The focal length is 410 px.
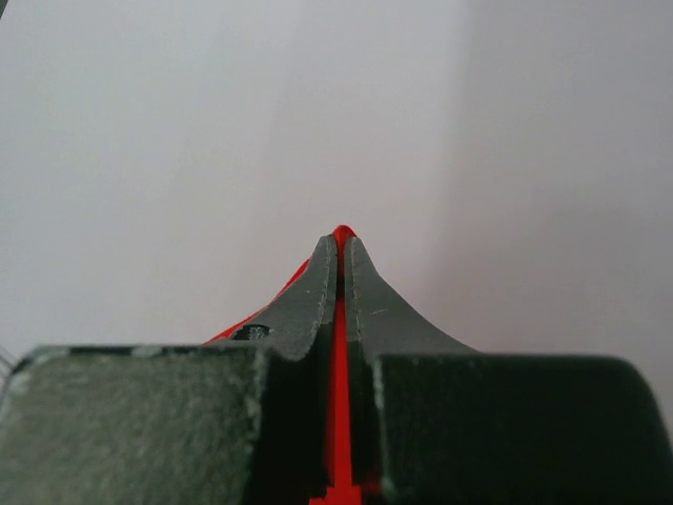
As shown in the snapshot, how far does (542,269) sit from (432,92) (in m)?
0.179

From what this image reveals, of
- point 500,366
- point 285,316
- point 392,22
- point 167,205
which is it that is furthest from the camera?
point 167,205

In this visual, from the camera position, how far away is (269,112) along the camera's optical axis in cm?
37.7

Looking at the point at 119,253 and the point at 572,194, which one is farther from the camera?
the point at 119,253

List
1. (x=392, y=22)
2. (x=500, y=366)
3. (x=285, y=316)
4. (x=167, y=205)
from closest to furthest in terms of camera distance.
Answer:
(x=500, y=366)
(x=285, y=316)
(x=392, y=22)
(x=167, y=205)

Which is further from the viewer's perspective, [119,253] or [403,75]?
[119,253]

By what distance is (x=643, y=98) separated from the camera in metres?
0.304

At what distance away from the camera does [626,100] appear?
12.07 inches

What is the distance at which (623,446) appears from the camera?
0.110 ft

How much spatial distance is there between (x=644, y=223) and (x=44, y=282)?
68.4 cm

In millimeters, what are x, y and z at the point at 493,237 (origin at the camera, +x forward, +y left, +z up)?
(362, -134, 16)

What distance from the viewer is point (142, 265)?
0.486 metres

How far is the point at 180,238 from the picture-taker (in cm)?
45.7

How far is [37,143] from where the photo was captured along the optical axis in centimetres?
47.1

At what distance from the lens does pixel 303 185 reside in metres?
0.394

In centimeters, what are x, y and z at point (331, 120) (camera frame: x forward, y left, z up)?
(36.4, 0.8, 11.9)

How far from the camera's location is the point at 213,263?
0.455m

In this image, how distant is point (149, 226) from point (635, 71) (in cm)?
47.5

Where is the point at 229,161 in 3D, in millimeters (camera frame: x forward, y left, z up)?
(408, 111, 93)

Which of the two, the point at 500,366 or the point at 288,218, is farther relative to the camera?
the point at 288,218

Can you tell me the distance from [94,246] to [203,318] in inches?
6.41

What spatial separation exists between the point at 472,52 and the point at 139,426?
352mm
